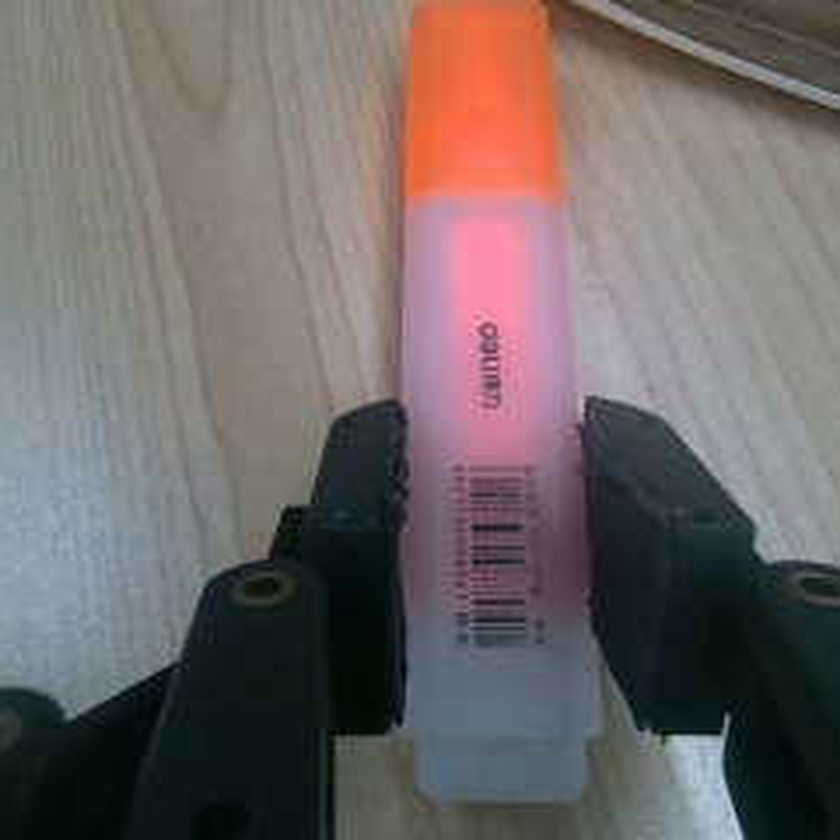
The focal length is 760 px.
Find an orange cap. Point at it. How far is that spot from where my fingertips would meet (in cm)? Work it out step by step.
Where the fingertips would meet: at (486, 463), depth ≈ 11.2 cm
Orange cap: at (484, 106), depth ≈ 9.8 cm
Forward = object depth - fingertip depth = 9.8 - 11.2 = -1.4 cm
Right of the fingertips ≈ -0.1 cm
Down from the fingertips ≈ -4.7 cm
Distance = √(forward² + right² + down²) = √((-1.4)² + (-0.1)² + (-4.7)²) = 4.9 cm
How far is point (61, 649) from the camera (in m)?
0.108
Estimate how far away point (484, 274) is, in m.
0.091
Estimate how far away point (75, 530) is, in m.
0.114
